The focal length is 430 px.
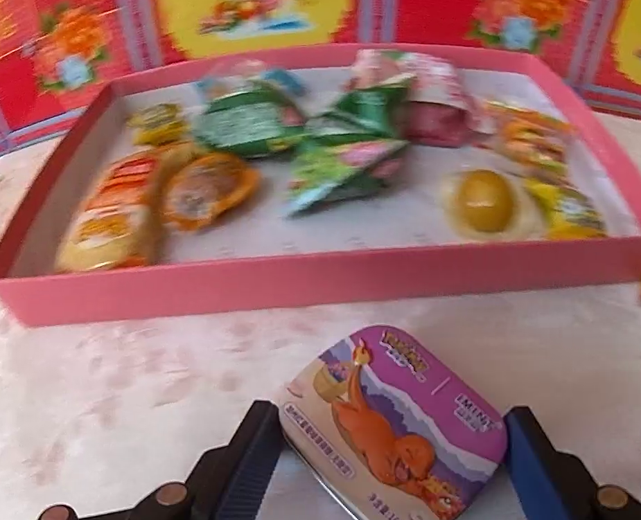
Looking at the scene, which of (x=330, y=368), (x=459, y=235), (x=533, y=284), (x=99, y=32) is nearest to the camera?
(x=330, y=368)

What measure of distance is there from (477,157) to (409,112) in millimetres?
42

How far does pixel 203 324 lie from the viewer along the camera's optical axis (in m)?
0.151

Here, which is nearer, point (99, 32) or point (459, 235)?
point (459, 235)

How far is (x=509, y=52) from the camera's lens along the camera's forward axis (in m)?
0.235

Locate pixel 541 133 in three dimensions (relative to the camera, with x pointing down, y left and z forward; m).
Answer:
(-0.066, -0.106, 0.183)

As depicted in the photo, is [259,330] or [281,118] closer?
[259,330]

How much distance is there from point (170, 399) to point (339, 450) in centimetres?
6.3

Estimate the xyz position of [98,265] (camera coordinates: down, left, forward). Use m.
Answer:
(0.000, 0.086, 0.148)

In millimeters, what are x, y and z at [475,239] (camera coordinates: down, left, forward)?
(-9, -63, 166)

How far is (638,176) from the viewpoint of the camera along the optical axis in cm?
14.6

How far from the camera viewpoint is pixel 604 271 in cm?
13.9

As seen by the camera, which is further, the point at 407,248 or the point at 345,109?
the point at 345,109

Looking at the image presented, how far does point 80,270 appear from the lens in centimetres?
14.8

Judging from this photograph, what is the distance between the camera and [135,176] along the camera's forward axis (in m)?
0.177

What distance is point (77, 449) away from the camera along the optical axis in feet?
0.398

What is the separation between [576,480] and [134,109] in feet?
0.994

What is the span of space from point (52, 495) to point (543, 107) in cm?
31.4

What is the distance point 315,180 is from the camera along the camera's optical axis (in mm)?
170

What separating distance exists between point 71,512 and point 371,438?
78 mm

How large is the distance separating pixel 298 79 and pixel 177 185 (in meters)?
0.121

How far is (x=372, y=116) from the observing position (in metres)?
0.172

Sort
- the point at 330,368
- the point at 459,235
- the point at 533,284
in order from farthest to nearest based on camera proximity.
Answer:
the point at 459,235 → the point at 533,284 → the point at 330,368
